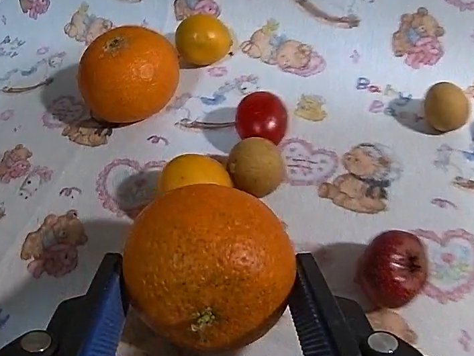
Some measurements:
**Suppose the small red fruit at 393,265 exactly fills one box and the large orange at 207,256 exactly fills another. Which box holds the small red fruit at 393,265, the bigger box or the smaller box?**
the smaller box

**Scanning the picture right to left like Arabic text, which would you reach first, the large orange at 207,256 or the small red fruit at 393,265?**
the small red fruit

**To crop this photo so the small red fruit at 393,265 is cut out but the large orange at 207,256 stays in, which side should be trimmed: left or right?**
right

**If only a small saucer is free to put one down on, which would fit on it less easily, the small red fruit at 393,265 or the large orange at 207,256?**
the large orange

